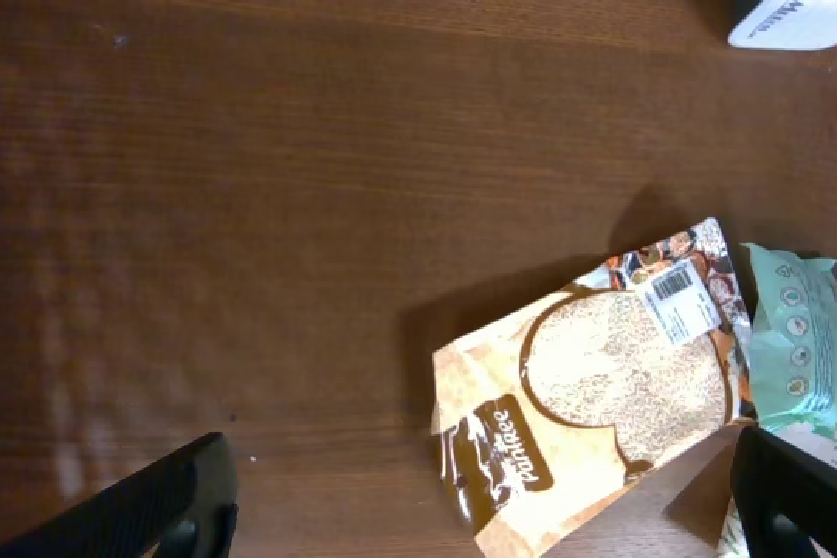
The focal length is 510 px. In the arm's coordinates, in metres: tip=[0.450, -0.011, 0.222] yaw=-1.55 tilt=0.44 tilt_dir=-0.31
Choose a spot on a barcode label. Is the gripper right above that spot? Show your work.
Barcode label: at (673, 293)
Where the gripper would land: (429, 318)
Gap right in the image ≈ 0.158 m
Gap up in the image ≈ 0.017 m
Image right, in the arm's axes = (cos(yaw), sin(yaw)) = (cos(-1.55), sin(-1.55)) = (0.021, -1.000)
Image up, in the arm's axes = (-sin(yaw), cos(yaw)) = (1.000, 0.021)
Move = gap right × image right + gap up × image up = 0.158 × (0.021, -1.000) + 0.017 × (1.000, 0.021) = (0.020, -0.158) m
Target = tip + move = (0.450, -0.011) + (0.020, -0.158) = (0.470, -0.169) m
Distance to move = √(0.020² + (-0.158)²) = 0.159 m
Lined up (within 0.02 m)? 0.159 ≥ 0.02, so no
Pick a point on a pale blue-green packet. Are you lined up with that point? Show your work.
Pale blue-green packet: at (797, 343)
Where the gripper would land: (429, 318)
Gap right in the image ≈ 0.219 m
Gap up in the image ≈ -0.011 m
Image right, in the arm's axes = (cos(yaw), sin(yaw)) = (cos(-1.55), sin(-1.55)) = (0.021, -1.000)
Image up, in the arm's axes = (-sin(yaw), cos(yaw)) = (1.000, 0.021)
Move = gap right × image right + gap up × image up = 0.219 × (0.021, -1.000) + (-0.011) × (1.000, 0.021) = (-0.006, -0.219) m
Target = tip + move = (0.450, -0.011) + (-0.006, -0.219) = (0.444, -0.230) m
Distance to move = √((-0.006)² + (-0.219)²) = 0.219 m
Lined up (within 0.02 m)? 0.219 ≥ 0.02, so no
